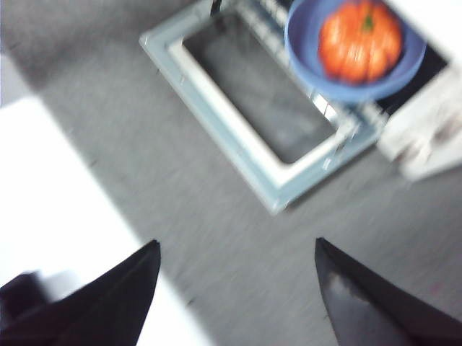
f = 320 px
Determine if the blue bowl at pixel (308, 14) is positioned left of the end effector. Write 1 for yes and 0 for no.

0

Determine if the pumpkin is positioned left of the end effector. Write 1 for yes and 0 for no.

0

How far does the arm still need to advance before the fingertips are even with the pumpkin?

Roughly 23.5 centimeters ahead of the tips.

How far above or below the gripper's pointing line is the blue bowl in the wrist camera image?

Estimate: 10.3 centimeters up.

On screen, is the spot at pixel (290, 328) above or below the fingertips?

In the camera image, the spot at pixel (290, 328) is below the fingertips.

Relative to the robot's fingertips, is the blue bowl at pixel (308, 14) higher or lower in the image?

In the image, the blue bowl at pixel (308, 14) appears higher than the robot's fingertips.

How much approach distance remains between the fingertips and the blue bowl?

Roughly 28.2 centimeters ahead of the tips.

